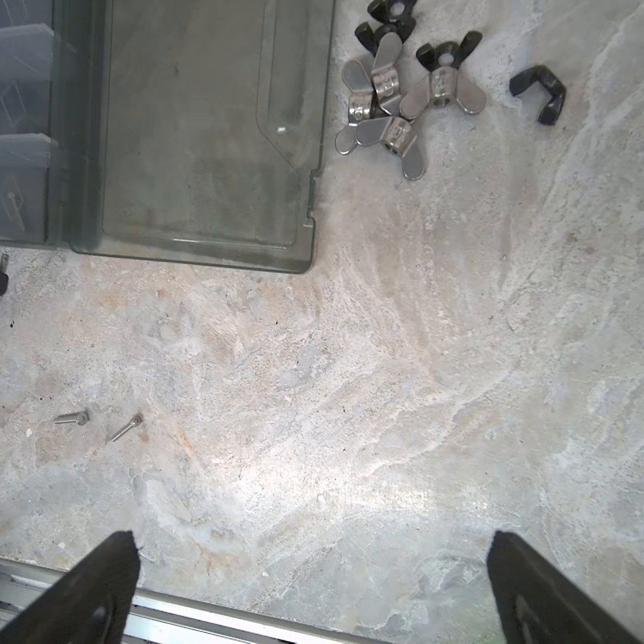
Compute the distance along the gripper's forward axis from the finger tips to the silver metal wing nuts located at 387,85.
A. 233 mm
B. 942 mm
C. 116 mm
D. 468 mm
A. 233 mm
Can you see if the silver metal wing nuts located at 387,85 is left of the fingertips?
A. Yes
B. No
B. No
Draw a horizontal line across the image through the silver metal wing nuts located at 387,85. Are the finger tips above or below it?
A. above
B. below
B. below
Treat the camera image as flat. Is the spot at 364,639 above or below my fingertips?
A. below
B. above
A. below
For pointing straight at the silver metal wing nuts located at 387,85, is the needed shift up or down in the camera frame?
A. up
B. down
A. up
